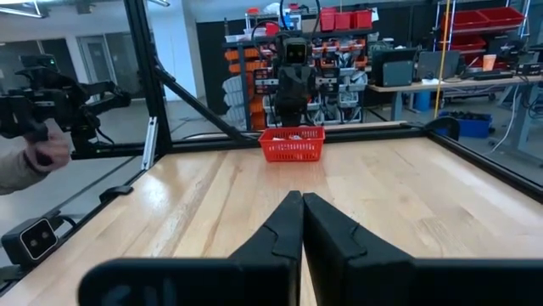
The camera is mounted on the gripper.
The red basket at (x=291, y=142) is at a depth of 0.64 meters.
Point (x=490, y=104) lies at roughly 3.48 meters from the camera.
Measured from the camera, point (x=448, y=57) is 2.06 meters away.
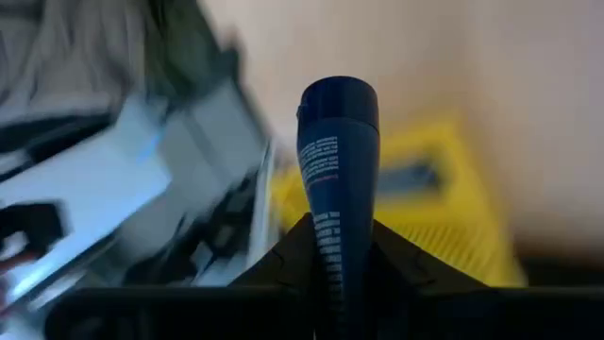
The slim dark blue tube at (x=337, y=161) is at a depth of 0.08 meters.
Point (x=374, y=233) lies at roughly 0.09 meters from the camera.
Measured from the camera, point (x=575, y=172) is 0.18 meters away.
